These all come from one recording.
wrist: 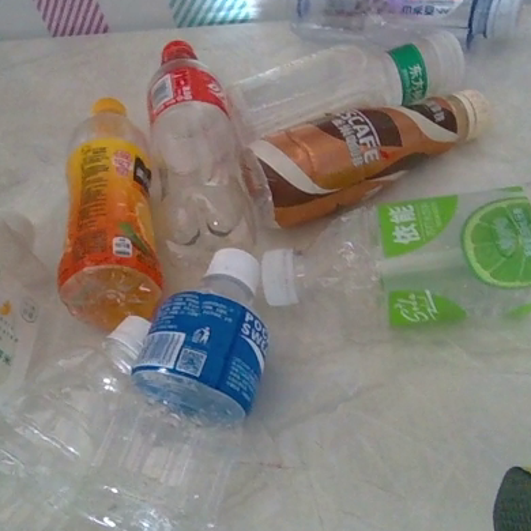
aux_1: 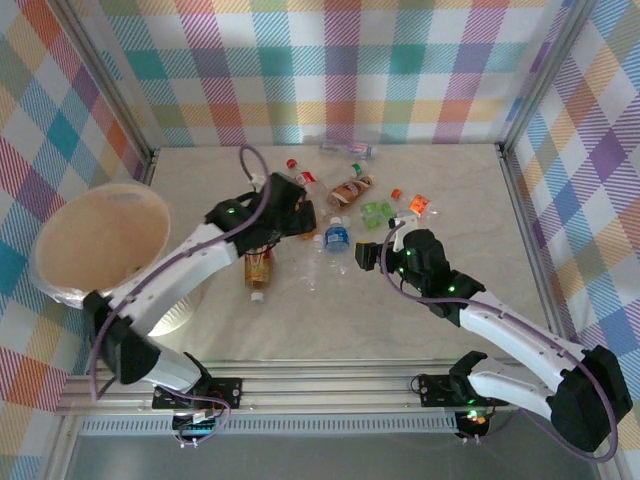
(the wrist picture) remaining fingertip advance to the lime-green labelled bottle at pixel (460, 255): 17.1 cm
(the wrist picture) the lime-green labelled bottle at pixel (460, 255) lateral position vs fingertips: 11.2 cm to the right
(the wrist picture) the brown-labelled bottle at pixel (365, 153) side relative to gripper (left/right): right
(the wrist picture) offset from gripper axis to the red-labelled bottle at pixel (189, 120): 2.6 cm to the left / 1.8 cm up
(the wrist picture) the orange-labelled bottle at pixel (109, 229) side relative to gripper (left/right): left
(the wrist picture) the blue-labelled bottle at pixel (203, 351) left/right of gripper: left
